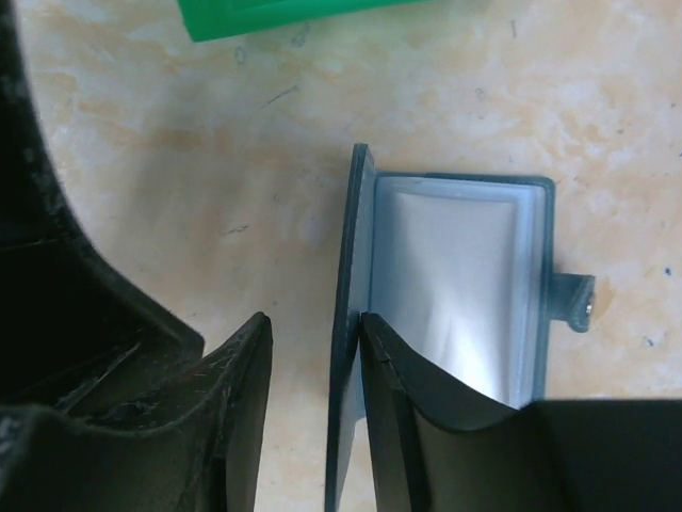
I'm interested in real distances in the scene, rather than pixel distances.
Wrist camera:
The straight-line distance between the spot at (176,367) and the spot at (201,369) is 39 mm.
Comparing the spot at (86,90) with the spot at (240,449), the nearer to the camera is the spot at (240,449).
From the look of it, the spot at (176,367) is 129 mm from the camera.
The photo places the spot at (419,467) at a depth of 64 mm.
